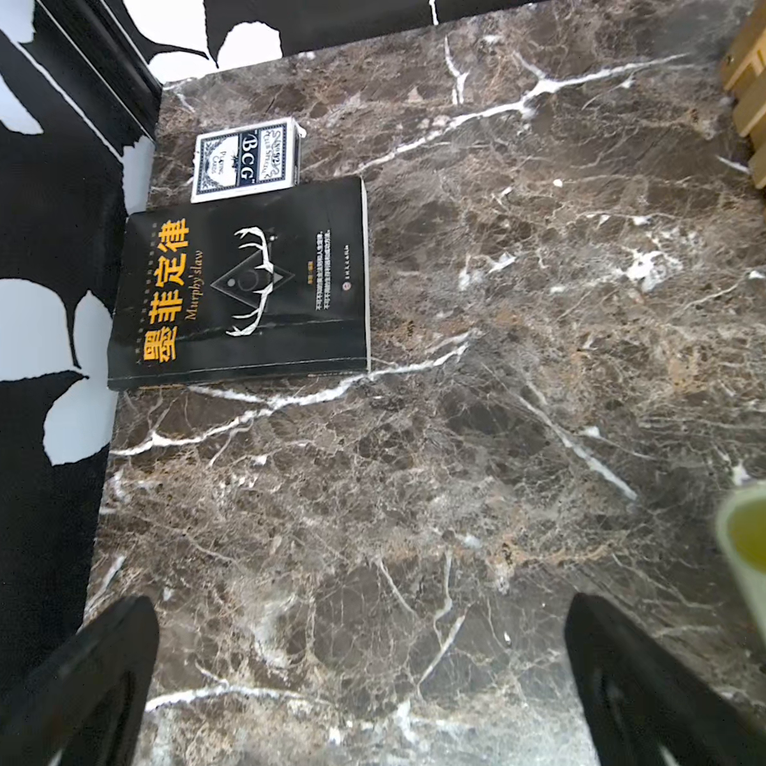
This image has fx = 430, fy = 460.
If the gripper moves 0.5 m in the direction it points, is it still short of the black paperback book located at (243, 288), or not?
no

teleop check: sideways distance from claw to the black paperback book located at (243, 288)?
left: 0.088 m

